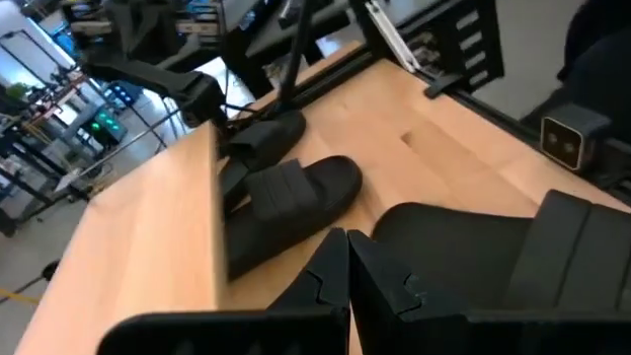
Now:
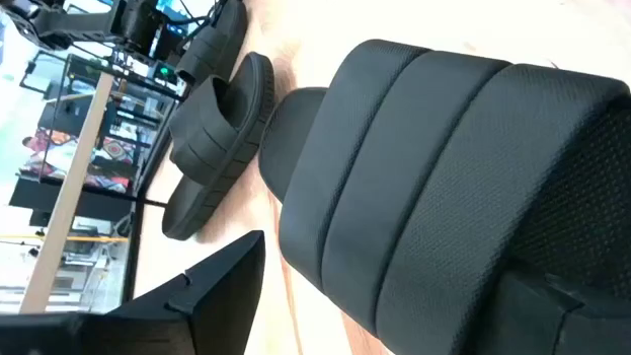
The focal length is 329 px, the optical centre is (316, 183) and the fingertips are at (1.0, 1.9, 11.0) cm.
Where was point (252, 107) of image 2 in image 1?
[343, 194]
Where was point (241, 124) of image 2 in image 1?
[328, 203]
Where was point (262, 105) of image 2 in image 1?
[350, 196]
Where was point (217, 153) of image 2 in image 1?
[298, 218]
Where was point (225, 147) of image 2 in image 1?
[308, 216]
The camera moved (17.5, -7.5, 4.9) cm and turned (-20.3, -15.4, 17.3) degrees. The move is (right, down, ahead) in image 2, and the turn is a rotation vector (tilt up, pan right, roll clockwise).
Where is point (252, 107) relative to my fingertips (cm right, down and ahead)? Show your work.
Same point in image 1: (343, 194)
Lens distortion: small
Corrected for the turn = (343, 194) rotated by (20.3, 15.4, -17.3) degrees = (424, 47)
Shift in x = 424 − 252 = 172 px
Pixels from centre = 424 − 316 = 108 px
Depth = (focal length × move right − pixels from centre × move ahead) ÷ shift = (329 × 17.5 − 108 × 4.9) ÷ 172 = (5757.5 − 529.2) ÷ 172 = 5228.3 ÷ 172 = 30.4 cm
Right of the camera = (x − centre x) × depth ÷ focal length = (252 − 316) × 30.4 ÷ 329 = -5.9 cm
Down from the camera = (y − centre y) × depth ÷ focal length = (107 − 183) × 30.4 ÷ 329 = -7.0 cm
Offset = (right, down, depth) − fingertips = (-5.9, -7.0, 30.4) − (1.0, 1.9, 11.0) = (-6.9, -8.9, 19.4) cm
Between the fingers? no
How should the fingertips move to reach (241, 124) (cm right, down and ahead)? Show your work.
Same point in image 1: (328, 203)
Lens distortion: small
Corrected for the turn = (328, 203) rotated by (20.3, 15.4, -17.3) degrees = (409, 63)
Shift in x = 409 − 241 = 168 px
Pixels from centre = 409 − 316 = 93 px
Depth = (focal length × move right − pixels from centre × move ahead) ÷ shift = (329 × 17.5 − 93 × 4.9) ÷ 168 = (5757.5 − 455.7) ÷ 168 = 5301.8 ÷ 168 = 31.6 cm
Right of the camera = (x − centre x) × depth ÷ focal length = (241 − 316) × 31.6 ÷ 329 = -7.2 cm
Down from the camera = (y − centre y) × depth ÷ focal length = (124 − 183) × 31.6 ÷ 329 = -5.7 cm
Offset = (right, down, depth) − fingertips = (-7.2, -5.7, 31.6) − (1.0, 1.9, 11.0) = (-8.2, -7.6, 20.6) cm
Between the fingers? no
